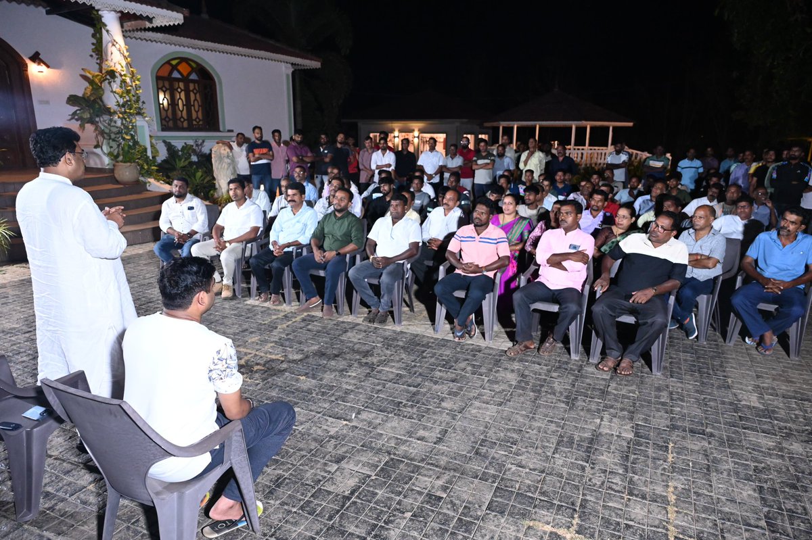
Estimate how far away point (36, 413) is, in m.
2.789
